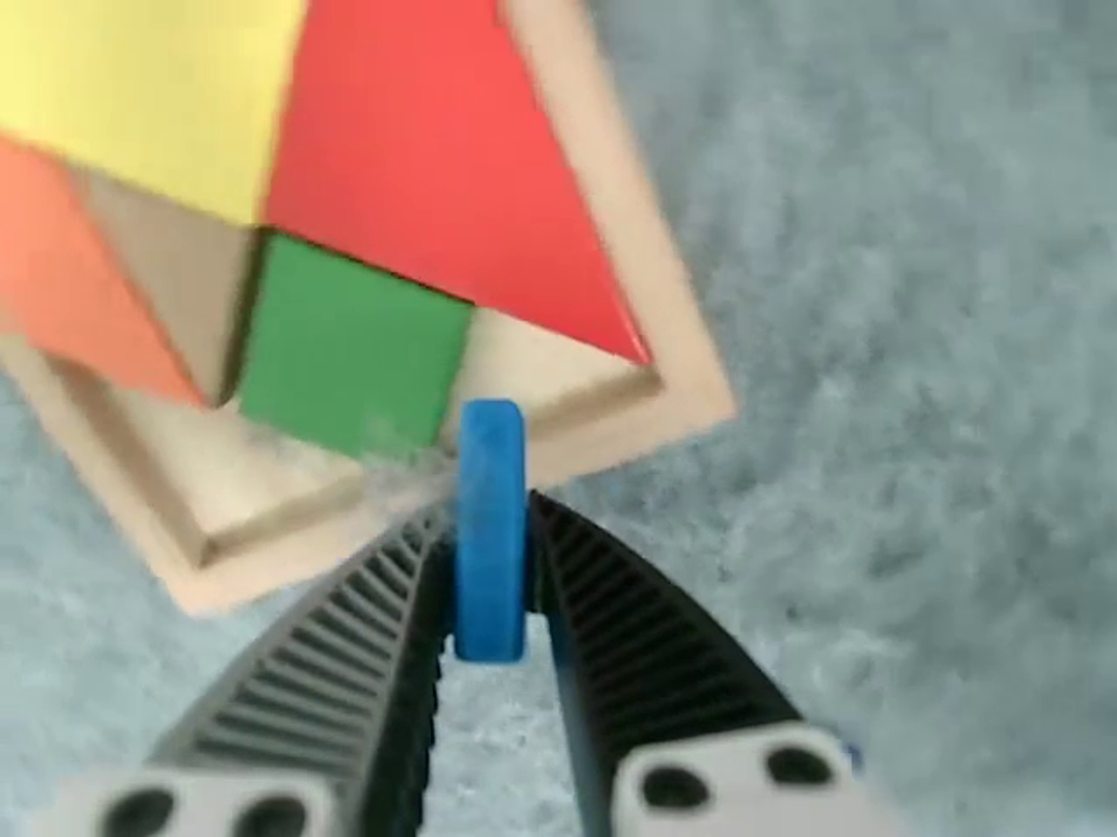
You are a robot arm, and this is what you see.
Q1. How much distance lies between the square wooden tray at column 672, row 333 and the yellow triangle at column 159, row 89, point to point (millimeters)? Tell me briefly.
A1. Looks like 91 mm.

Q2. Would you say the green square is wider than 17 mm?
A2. Yes

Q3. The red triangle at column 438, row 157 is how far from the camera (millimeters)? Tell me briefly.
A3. Its depth is about 124 mm.

